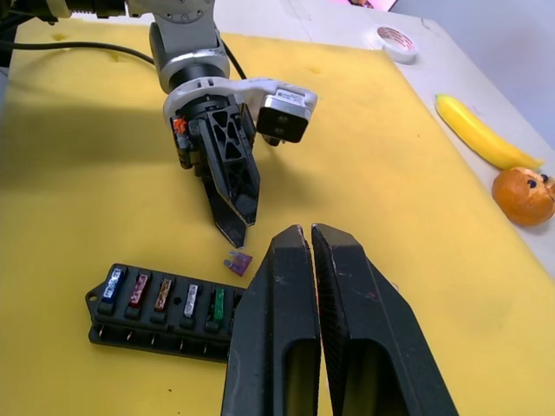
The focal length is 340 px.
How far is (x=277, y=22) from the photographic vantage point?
0.52 meters

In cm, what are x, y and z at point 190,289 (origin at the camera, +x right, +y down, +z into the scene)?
(-5.3, 5.0, 20.2)

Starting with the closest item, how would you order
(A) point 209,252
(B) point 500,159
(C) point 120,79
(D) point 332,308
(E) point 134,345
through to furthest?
(D) point 332,308, (E) point 134,345, (A) point 209,252, (C) point 120,79, (B) point 500,159

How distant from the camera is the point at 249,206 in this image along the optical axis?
0.23 meters

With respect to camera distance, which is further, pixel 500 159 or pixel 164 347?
pixel 500 159

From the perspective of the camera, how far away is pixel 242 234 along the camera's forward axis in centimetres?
25.9

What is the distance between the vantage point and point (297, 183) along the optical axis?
313mm

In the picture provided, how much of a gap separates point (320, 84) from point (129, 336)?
359 millimetres

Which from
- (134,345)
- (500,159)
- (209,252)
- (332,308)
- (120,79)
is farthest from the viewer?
(500,159)

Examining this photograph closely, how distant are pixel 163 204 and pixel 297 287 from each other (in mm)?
213

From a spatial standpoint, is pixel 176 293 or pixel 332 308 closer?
pixel 332 308

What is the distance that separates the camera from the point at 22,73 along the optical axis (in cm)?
29.5

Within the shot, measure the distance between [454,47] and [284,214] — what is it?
63.4cm

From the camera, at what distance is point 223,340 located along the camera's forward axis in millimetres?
194

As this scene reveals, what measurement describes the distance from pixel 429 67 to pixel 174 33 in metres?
0.51

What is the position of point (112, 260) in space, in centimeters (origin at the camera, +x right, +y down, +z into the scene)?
(-11.1, 3.6, 22.3)

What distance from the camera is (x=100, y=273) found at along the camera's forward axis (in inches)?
8.51

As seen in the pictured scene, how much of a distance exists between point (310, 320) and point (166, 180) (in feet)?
0.77

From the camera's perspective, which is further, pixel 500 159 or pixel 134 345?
pixel 500 159

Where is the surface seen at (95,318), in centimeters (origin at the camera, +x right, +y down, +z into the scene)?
(-10.0, 6.1, 18.3)

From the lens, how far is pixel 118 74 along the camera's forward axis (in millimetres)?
329

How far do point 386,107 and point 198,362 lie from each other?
0.39 m

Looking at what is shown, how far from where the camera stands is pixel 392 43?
1.949ft
